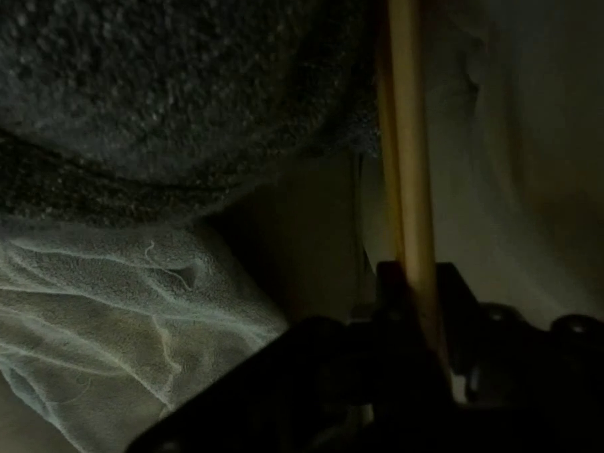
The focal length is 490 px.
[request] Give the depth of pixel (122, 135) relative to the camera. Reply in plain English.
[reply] Close to 15.8 cm.
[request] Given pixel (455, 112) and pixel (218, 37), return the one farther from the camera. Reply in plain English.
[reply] That's pixel (455, 112).
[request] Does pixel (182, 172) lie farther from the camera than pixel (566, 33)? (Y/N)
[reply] Y
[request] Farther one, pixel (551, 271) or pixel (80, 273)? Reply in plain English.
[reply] It's pixel (80, 273).
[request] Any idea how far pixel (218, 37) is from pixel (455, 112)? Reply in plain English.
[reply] 13.5 cm or so.
